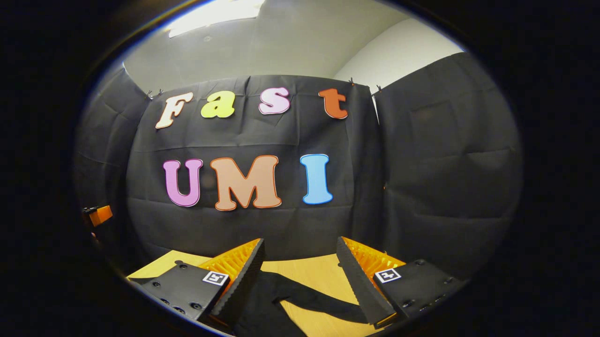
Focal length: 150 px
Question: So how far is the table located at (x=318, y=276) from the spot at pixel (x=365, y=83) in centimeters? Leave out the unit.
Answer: 211.5

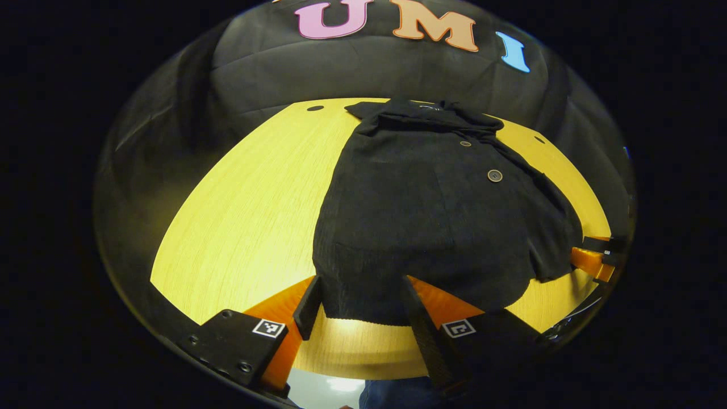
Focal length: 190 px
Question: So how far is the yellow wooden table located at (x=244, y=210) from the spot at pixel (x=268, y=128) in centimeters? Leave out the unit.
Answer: 30.8

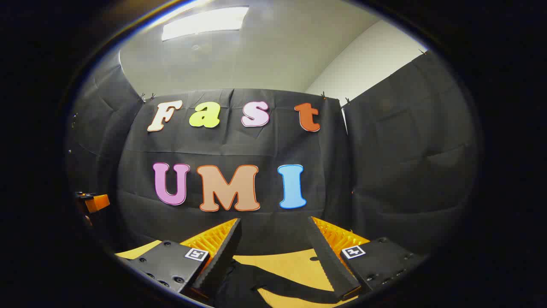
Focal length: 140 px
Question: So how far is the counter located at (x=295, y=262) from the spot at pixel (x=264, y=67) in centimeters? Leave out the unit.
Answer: 265.3

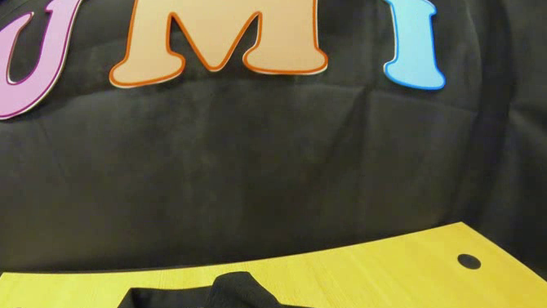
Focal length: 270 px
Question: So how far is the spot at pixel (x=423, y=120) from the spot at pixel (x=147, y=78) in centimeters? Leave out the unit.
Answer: 48.3

